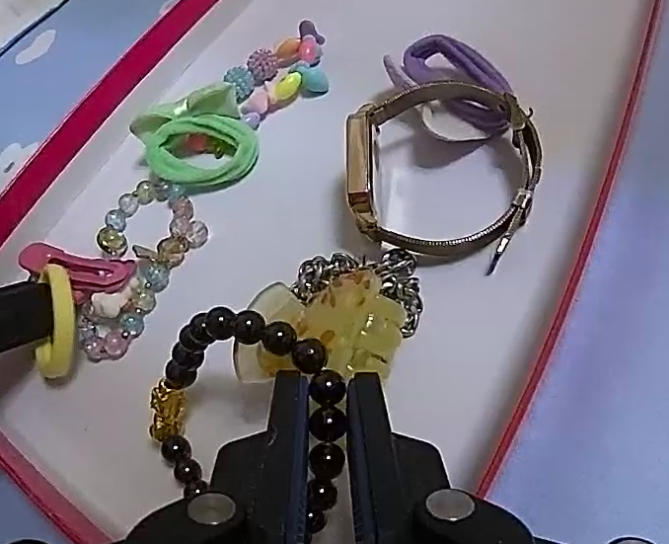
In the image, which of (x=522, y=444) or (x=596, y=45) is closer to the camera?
(x=522, y=444)

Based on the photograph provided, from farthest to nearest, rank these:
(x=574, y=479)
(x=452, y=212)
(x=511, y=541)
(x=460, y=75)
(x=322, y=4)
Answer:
(x=322, y=4) > (x=460, y=75) > (x=452, y=212) > (x=574, y=479) > (x=511, y=541)

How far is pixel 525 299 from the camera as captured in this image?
6.21 inches

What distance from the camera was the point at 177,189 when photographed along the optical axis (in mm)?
225

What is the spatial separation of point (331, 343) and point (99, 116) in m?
0.177

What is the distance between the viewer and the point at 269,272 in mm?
193

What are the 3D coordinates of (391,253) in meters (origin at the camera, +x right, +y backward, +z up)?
(0.017, -0.179, 0.005)

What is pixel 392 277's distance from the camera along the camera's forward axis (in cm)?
17.1

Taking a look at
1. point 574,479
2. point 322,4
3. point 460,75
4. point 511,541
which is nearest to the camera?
point 511,541

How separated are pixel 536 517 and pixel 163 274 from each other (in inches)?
5.62

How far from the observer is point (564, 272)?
15.8 cm

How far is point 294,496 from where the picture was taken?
8.3cm

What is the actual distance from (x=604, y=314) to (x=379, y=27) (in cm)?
16.3

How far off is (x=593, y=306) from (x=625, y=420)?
0.107 feet

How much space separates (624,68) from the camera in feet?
0.621

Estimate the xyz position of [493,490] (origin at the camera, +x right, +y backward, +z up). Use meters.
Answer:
(0.037, -0.132, -0.051)

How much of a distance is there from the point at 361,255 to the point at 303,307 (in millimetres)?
43

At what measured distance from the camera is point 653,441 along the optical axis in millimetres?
124

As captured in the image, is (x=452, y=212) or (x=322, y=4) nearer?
(x=452, y=212)

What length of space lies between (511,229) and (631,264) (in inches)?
1.41

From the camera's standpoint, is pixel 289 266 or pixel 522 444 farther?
pixel 289 266

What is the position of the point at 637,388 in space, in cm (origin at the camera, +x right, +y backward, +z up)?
(7.3, -13.3, -2.9)

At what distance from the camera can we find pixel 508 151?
0.187m
